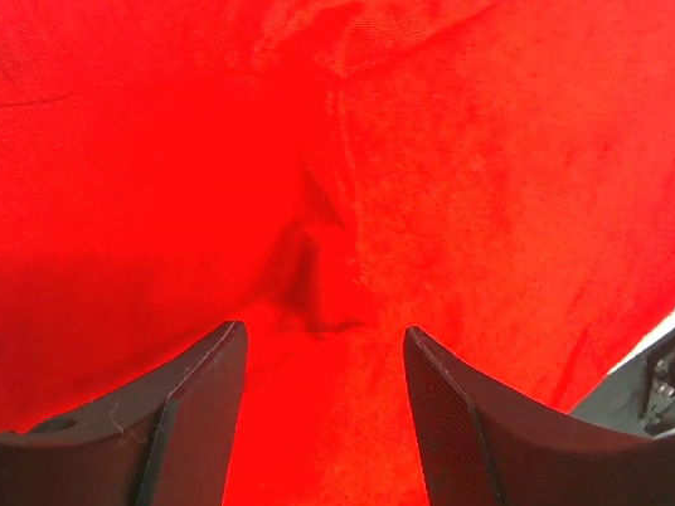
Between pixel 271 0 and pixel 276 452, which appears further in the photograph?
pixel 276 452

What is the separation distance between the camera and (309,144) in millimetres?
162

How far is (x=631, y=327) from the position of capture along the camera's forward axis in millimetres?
327

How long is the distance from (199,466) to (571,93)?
0.21 meters

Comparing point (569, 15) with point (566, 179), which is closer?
point (569, 15)

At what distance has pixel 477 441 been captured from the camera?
0.07 m

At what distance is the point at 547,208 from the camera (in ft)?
0.78

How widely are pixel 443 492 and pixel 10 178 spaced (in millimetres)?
124

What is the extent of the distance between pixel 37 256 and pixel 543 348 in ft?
0.84

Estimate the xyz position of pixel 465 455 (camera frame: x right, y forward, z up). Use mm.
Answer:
(21, 81, -34)

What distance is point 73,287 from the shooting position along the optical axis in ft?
0.45

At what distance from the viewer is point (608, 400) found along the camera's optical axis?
1.182 feet

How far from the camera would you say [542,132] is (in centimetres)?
21.6

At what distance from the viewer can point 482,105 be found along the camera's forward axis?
0.19m

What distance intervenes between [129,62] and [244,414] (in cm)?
13.0

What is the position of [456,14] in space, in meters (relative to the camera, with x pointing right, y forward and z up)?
(0.040, 0.171, 0.081)

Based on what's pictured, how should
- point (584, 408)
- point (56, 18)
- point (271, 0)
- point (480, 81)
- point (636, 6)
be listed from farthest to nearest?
point (584, 408) → point (636, 6) → point (480, 81) → point (271, 0) → point (56, 18)

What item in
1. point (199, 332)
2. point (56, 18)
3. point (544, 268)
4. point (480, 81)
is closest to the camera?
point (56, 18)

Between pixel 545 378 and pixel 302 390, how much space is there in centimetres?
17.0

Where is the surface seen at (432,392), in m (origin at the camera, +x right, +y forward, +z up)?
(0.020, 0.105, -0.030)

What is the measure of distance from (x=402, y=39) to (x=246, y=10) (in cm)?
5.4

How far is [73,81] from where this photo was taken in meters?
0.12
